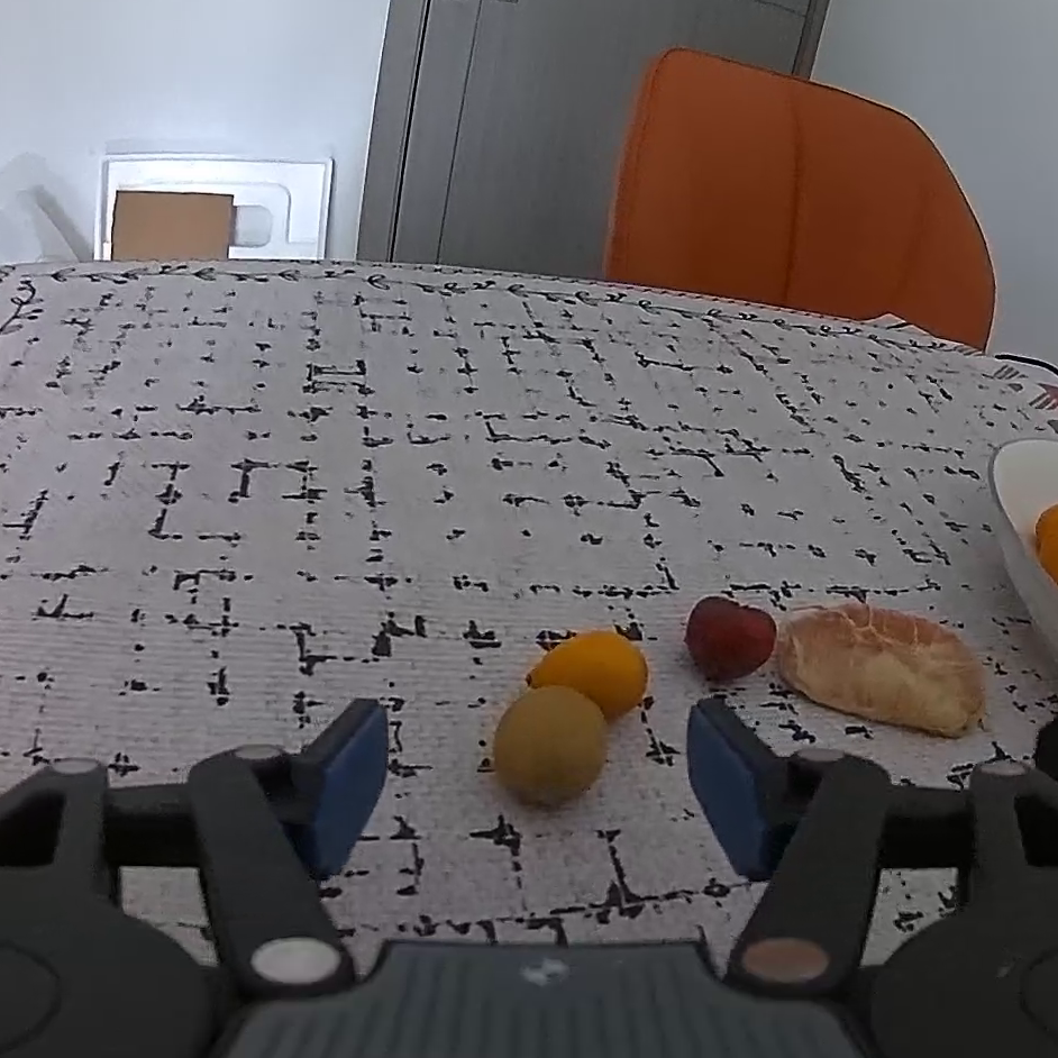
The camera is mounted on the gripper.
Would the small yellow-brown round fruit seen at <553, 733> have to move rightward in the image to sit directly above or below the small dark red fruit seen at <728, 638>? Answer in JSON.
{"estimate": "yes"}
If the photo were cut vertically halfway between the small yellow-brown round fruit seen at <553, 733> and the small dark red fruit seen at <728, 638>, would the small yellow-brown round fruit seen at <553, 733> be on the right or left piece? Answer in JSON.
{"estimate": "left"}
